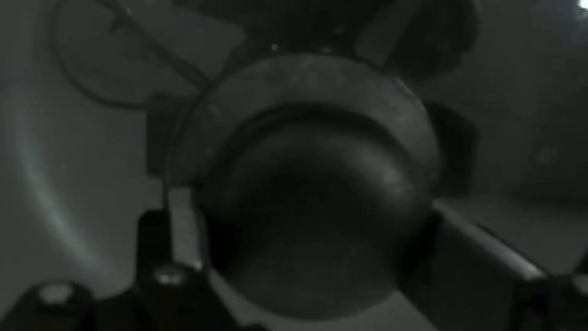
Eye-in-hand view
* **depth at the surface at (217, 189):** 14.7 centimetres.
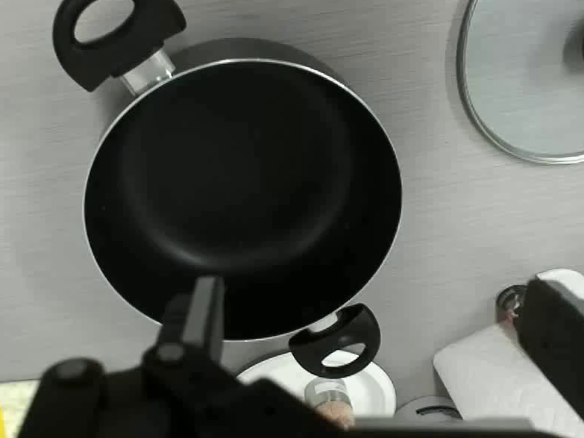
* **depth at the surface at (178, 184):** 50.0 centimetres.
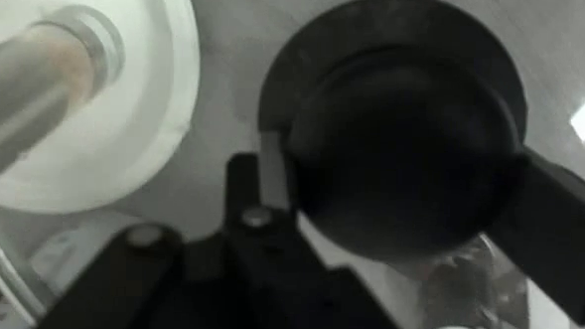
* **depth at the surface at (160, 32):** 41.0 centimetres.
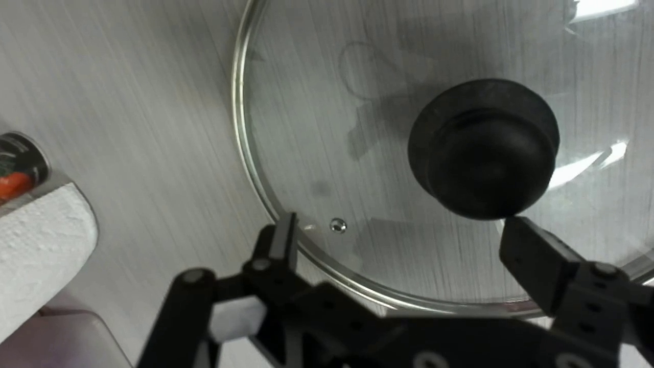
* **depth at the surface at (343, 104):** 19.9 centimetres.
